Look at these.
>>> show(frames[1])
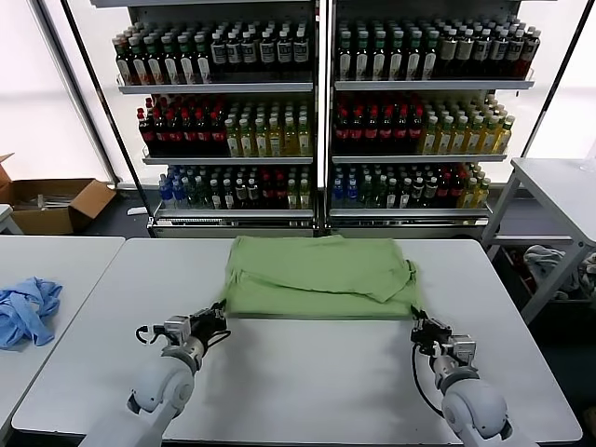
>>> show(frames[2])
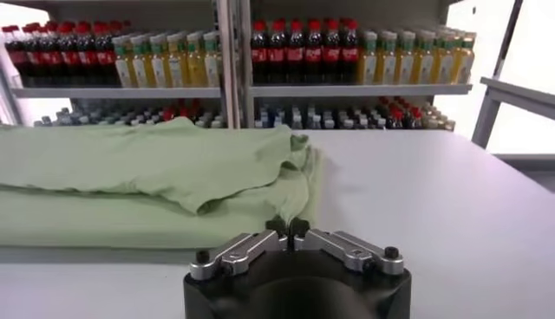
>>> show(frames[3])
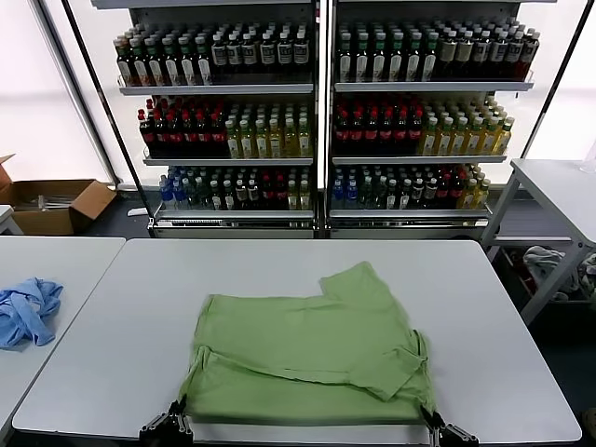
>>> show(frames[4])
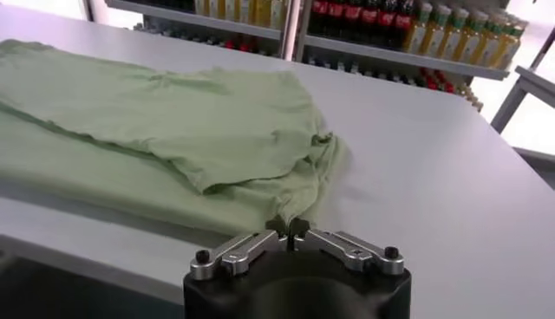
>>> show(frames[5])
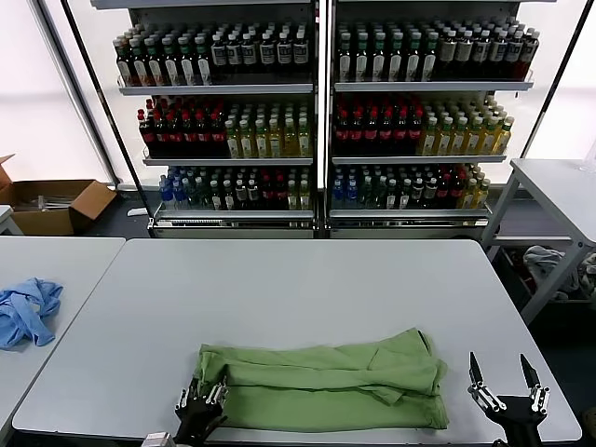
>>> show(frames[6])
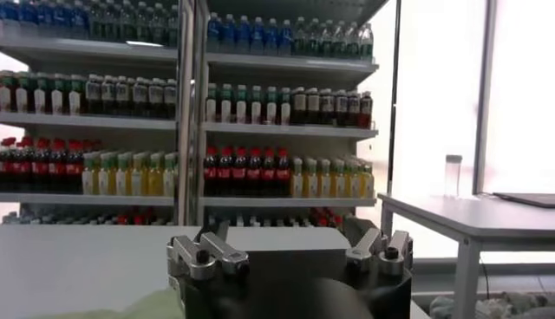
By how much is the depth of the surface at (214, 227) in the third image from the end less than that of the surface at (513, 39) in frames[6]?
188.4 centimetres.
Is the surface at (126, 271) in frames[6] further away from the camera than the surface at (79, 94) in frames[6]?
Nope.
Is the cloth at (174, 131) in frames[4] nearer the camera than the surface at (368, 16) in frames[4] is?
Yep.
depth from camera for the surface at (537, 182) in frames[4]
37.7 centimetres.
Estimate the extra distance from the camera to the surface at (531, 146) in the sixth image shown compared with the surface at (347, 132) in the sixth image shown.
76.7 centimetres.
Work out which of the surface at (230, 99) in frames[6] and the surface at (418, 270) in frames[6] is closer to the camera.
The surface at (230, 99) in frames[6].
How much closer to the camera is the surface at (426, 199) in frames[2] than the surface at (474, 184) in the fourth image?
5.7 centimetres.
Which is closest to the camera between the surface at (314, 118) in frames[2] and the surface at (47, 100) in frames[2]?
The surface at (314, 118) in frames[2].
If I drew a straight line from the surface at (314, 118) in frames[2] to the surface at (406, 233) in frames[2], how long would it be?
97.0 centimetres.
